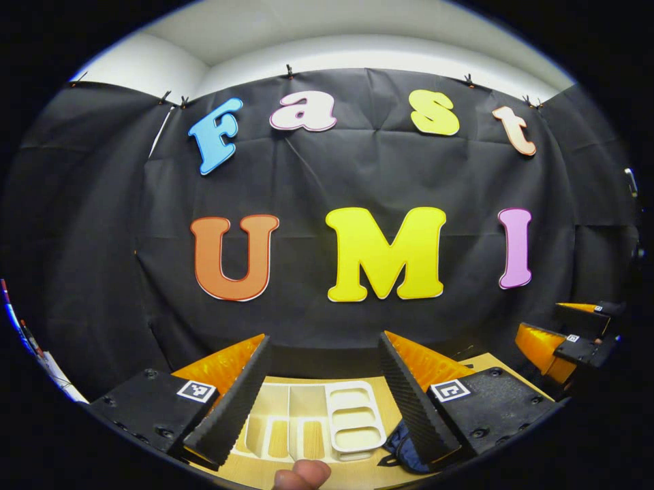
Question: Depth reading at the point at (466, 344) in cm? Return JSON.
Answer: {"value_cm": 53.7}

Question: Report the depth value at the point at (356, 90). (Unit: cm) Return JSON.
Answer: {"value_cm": 56.9}

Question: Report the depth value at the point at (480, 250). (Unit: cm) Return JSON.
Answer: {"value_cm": 53.4}

